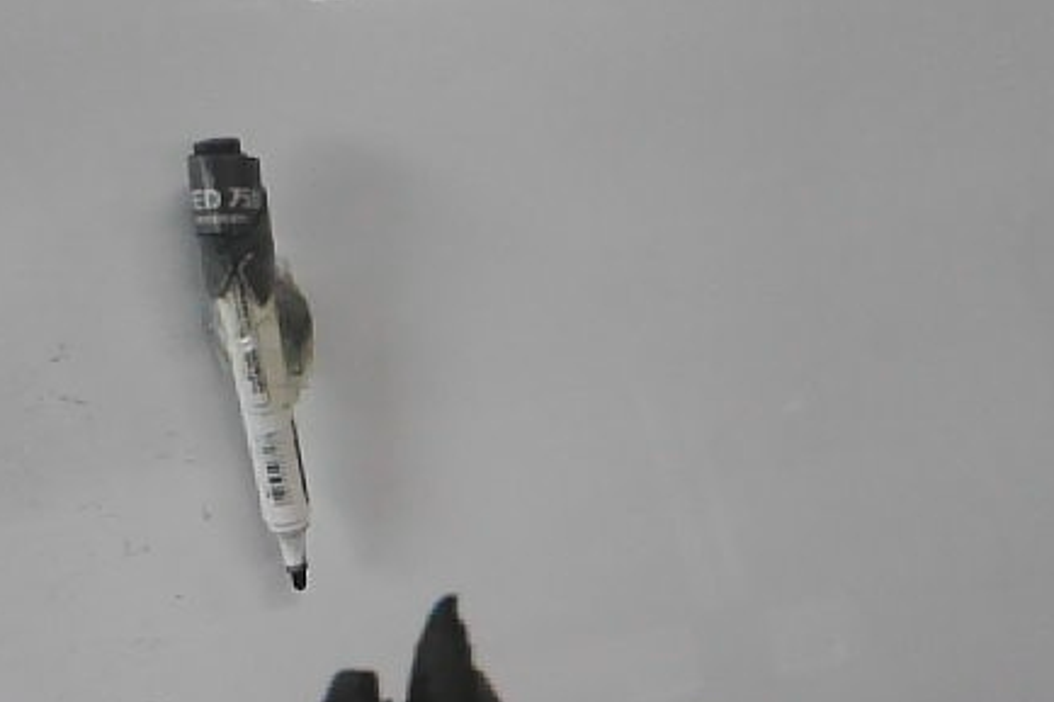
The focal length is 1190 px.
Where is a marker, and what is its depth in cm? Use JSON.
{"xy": [258, 316], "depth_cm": 32.9}
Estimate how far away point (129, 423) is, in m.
0.361
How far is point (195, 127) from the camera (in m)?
0.332
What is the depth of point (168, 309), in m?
0.350
